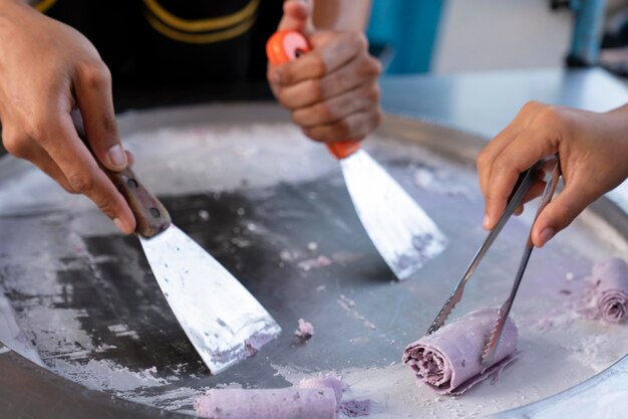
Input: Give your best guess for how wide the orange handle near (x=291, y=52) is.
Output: around 3 cm
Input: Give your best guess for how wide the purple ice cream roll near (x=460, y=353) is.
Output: around 4 cm
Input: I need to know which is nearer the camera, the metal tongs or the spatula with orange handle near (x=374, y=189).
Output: the metal tongs
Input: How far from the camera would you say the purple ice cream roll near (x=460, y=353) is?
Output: around 65 cm
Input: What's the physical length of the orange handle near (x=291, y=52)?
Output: around 11 cm
